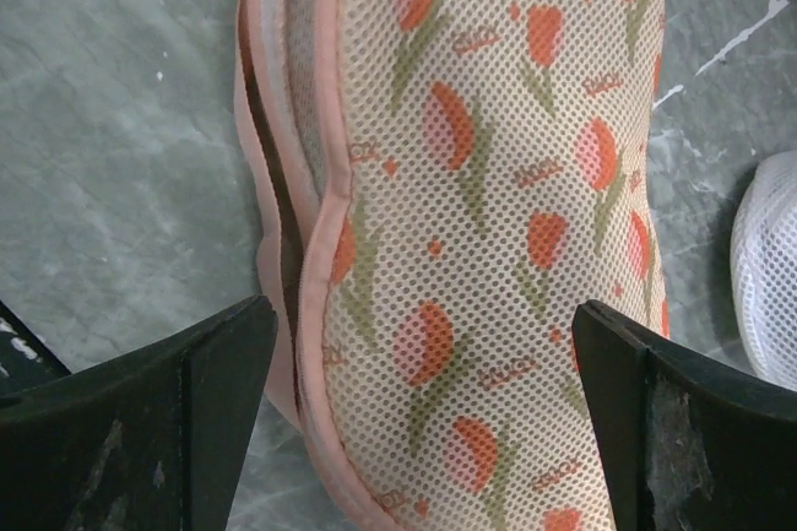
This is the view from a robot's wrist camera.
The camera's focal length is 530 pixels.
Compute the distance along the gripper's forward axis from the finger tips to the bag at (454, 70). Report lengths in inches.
roughly 3.2 in
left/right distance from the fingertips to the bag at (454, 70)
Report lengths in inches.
0.4 in right
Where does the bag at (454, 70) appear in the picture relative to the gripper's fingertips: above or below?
above
